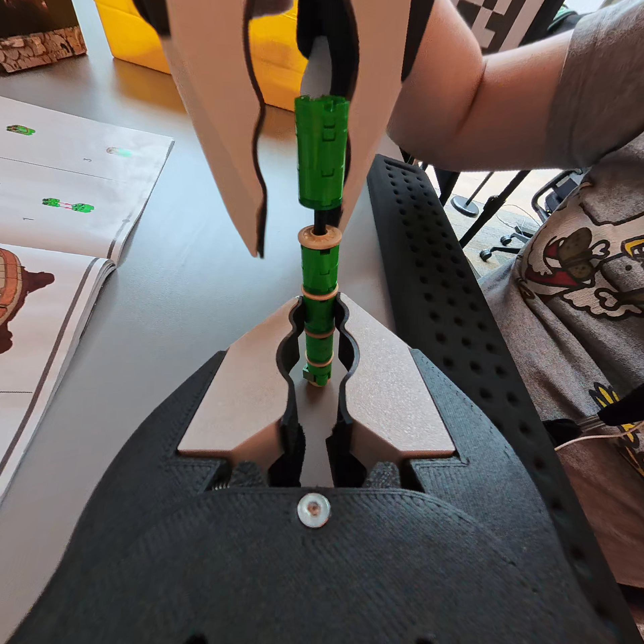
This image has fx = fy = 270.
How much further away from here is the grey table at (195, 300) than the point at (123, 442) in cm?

5.8

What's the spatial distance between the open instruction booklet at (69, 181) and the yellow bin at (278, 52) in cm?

33.3

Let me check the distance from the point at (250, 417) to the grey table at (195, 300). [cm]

14.5

